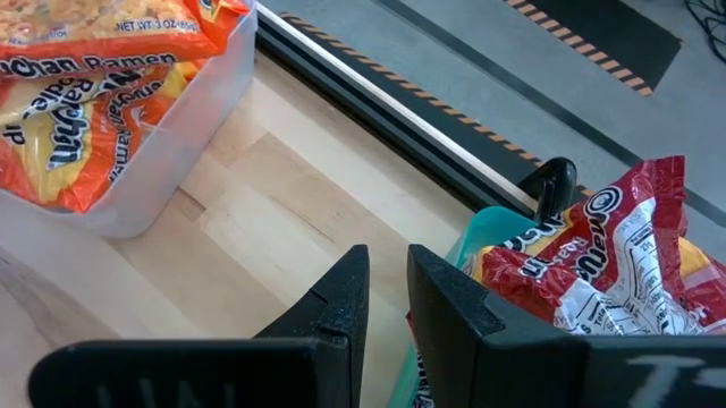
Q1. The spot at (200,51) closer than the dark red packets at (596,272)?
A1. Nope

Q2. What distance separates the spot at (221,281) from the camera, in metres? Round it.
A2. 0.23 metres

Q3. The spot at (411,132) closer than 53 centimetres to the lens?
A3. Yep

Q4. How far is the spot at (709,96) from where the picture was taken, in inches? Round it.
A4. 62 inches

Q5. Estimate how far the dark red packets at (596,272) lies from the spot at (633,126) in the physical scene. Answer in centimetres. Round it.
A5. 170 centimetres

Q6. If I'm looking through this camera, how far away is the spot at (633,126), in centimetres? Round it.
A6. 146 centimetres

